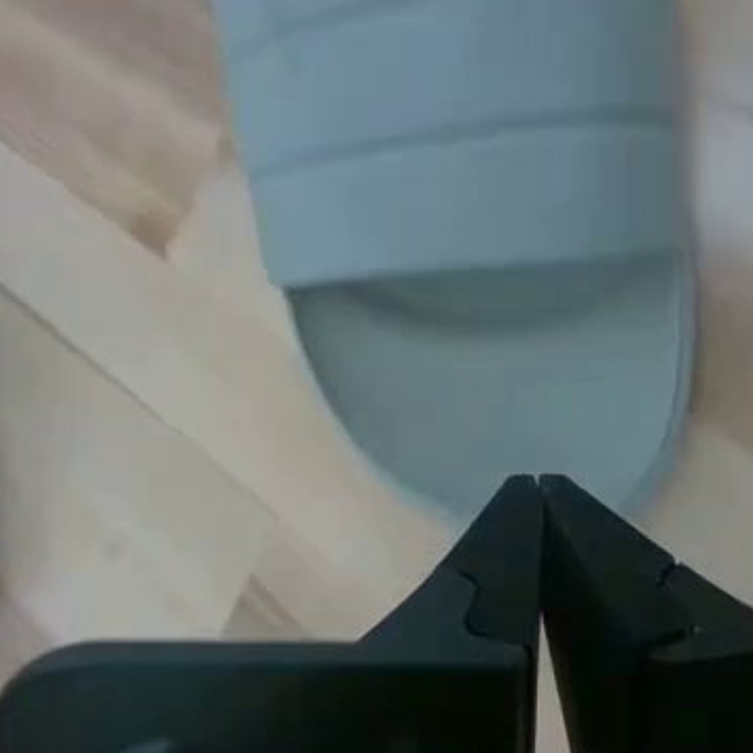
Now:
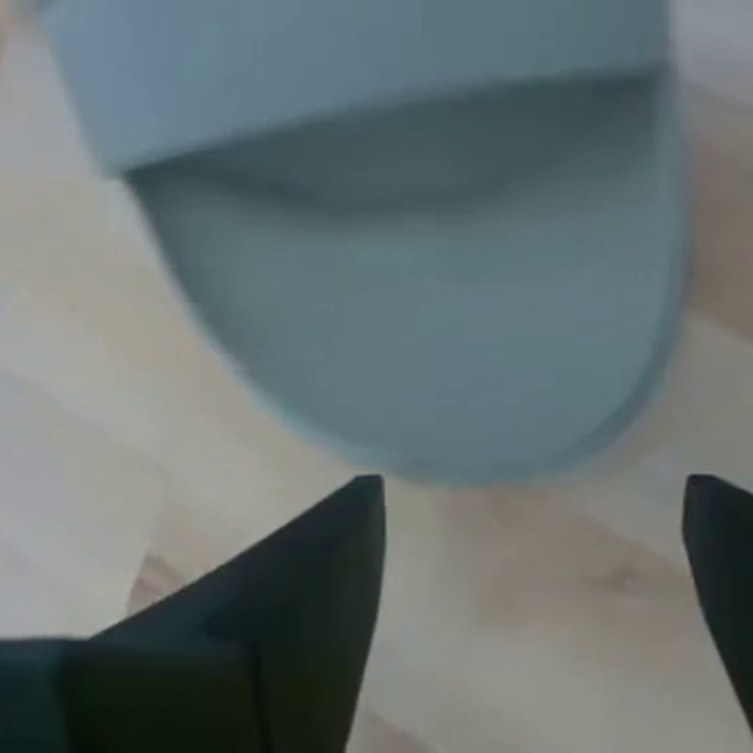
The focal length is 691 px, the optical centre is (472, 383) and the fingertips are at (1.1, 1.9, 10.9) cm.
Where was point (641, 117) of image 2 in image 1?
[662, 282]
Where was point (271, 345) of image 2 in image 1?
[374, 417]
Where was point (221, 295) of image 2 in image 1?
[341, 376]
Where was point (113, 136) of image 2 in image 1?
[287, 264]
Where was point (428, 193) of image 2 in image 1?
[503, 313]
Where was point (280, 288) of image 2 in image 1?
[386, 374]
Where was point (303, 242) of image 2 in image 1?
[407, 340]
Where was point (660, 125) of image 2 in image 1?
[675, 289]
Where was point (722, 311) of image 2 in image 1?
[730, 427]
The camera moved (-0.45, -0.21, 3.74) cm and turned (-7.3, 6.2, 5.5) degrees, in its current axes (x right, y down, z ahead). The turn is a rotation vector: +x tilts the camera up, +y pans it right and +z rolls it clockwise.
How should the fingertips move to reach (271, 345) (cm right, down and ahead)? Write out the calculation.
In image 1: (374, 417)
Lens distortion: small
With the camera's turn undone = (374, 417) rotated by (7.3, -6.2, -5.5) degrees = (296, 342)
Shift in x = 296 - 271 = 25 px
Pixels from centre = 296 - 472 = -176 px
Depth = (focal length * move right - pixels from centre * move ahead) / shift = (691 * (-0.45) - (-176) * 3.74) / 25 = (-310.95 - (-658.24)) / 25 = 347.29 / 25 = 13.9 cm
Right of the camera = (x - centre x) * depth / focal length = (271 - 472) * 13.9 / 691 = -4.0 cm
Down from the camera = (y - centre y) * depth / focal length = (345 - 383) * 13.9 / 691 = -0.8 cm
From the fingertips = (right, down, depth) - fingertips = (-4.0, -0.8, 13.9) - (1.1, 1.9, 10.9) = (-5.1, -2.7, 3.0) cm
Would closing now pinch that exact spot? no
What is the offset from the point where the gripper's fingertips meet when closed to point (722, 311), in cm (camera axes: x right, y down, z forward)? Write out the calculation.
In image 1: (730, 427)
Lens distortion: small
With the camera's turn undone = (730, 427) rotated by (7.3, -6.2, -5.5) degrees = (647, 318)
Shift in x = 647 - 722 = -75 px
Pixels from centre = 647 - 472 = 175 px
Depth = (focal length * move right - pixels from centre * move ahead) / shift = (691 * (-0.45) - 175 * 3.74) / (-75) = (-310.95 - 654.5) / (-75) = -965.45 / (-75) = 12.9 cm
Right of the camera = (x - centre x) * depth / focal length = (722 - 472) * 12.9 / 691 = 4.7 cm
Down from the camera = (y - centre y) * depth / focal length = (311 - 383) * 12.9 / 691 = -1.3 cm
From the fingertips = (right, down, depth) - fingertips = (4.7, -1.3, 12.9) - (1.1, 1.9, 10.9) = (3.6, -3.2, 2.0) cm
Would closing now pinch that exact spot? no
